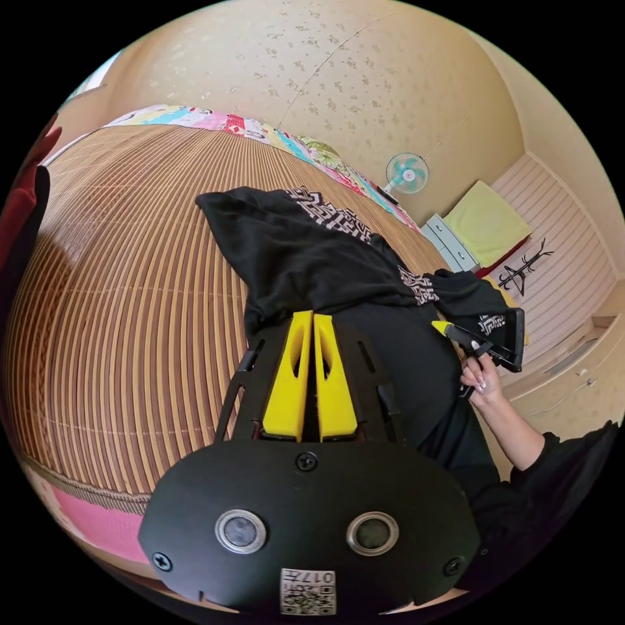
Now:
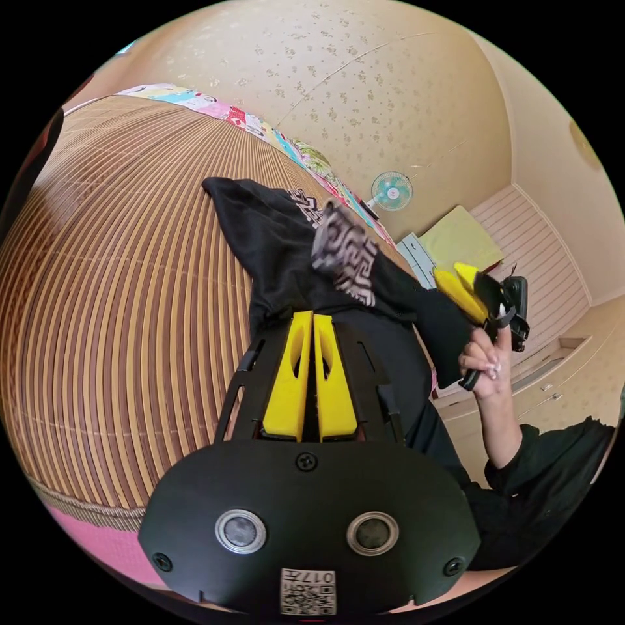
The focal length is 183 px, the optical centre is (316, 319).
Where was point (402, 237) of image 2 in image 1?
[425, 219]
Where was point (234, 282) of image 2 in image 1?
[230, 293]
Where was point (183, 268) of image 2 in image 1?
[179, 287]
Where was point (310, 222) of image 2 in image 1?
[314, 219]
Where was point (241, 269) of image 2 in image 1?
[238, 278]
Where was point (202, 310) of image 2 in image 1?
[198, 324]
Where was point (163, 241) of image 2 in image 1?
[160, 265]
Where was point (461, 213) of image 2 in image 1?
[483, 188]
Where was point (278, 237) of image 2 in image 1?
[274, 241]
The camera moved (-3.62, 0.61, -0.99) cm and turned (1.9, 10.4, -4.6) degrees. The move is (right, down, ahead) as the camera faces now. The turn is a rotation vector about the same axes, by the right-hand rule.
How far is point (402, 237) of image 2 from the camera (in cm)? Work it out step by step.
Match in image 1: (425, 219)
Lens distortion: too large to triangulate
Estimated depth ≈ 260.4 cm
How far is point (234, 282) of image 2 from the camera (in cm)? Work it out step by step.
Match in image 1: (230, 293)
Lens distortion: too large to triangulate
Estimated depth ≈ 16.6 cm
